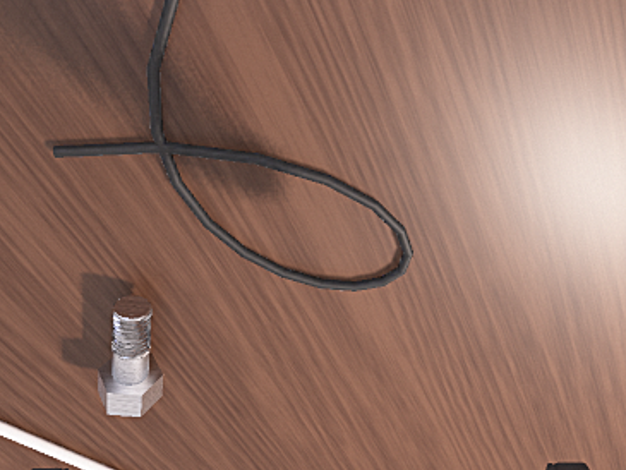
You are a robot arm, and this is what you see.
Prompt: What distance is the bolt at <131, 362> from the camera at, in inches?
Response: 7.0 inches

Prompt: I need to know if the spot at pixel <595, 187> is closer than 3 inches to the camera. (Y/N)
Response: N

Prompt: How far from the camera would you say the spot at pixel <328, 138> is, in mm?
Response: 157 millimeters

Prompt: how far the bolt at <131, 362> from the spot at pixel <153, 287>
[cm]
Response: 2.5 centimeters

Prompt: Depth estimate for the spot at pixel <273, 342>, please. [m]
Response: 0.198 meters

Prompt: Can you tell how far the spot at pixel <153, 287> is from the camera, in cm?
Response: 18.2 centimeters

